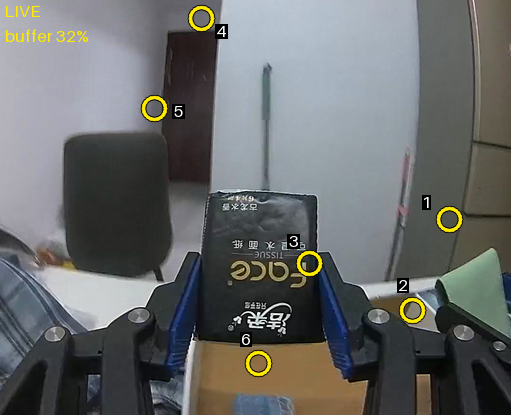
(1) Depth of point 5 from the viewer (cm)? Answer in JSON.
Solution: {"value_cm": 359.5}
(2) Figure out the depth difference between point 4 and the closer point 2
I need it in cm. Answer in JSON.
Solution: {"value_cm": 309.9}
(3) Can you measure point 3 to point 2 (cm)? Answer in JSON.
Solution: {"value_cm": 25.6}
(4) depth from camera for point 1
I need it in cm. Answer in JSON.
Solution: {"value_cm": 93.3}
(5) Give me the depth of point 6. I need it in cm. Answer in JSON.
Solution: {"value_cm": 24.6}
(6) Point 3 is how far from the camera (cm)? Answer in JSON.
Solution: {"value_cm": 11.1}
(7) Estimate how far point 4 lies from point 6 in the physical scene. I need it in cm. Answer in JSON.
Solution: {"value_cm": 421.9}
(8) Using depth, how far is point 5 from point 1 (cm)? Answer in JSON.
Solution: {"value_cm": 362.7}
